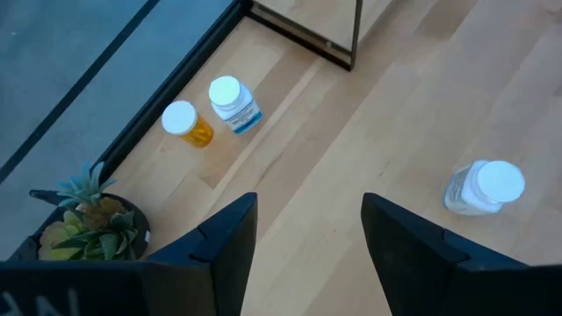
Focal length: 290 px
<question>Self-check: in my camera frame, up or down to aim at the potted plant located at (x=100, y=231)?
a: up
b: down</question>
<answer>b</answer>
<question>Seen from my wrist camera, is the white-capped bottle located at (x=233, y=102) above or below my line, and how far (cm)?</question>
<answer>0.7 centimetres up</answer>
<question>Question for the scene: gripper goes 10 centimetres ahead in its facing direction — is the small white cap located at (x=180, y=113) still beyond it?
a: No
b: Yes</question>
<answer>b</answer>
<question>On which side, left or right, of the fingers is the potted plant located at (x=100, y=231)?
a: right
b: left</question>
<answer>b</answer>
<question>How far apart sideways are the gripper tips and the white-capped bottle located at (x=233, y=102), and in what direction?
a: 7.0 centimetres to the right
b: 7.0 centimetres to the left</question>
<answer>b</answer>
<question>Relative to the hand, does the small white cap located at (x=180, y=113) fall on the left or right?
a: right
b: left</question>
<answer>b</answer>
